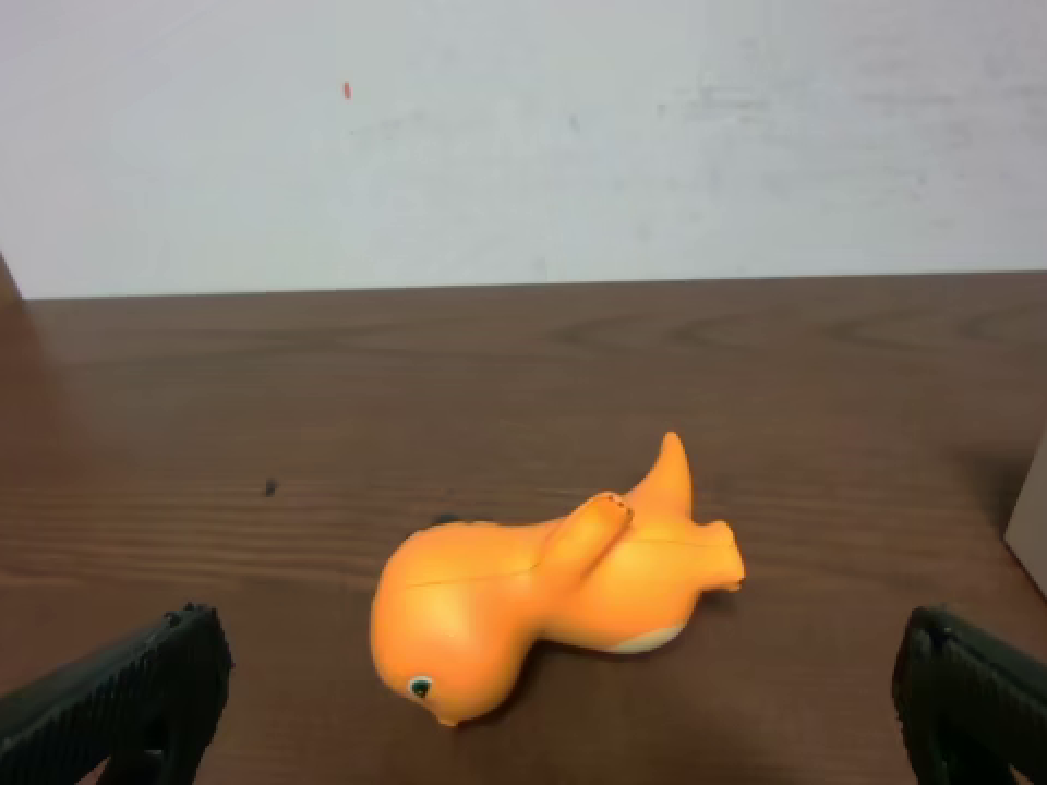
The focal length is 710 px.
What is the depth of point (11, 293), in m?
0.646
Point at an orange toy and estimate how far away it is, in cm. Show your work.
Pixel: (592, 578)
Endpoints: (373, 653), (702, 525)
Apparent size = sqrt((702 - 373)**2 + (653 - 525)**2) = 353 px
Physical size ~ 12.9 cm
Depth = focal length * physical size / apparent size = 710 * 12.9 / 353 = 25.9 cm
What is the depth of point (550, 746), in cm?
25.8
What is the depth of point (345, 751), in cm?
26.0
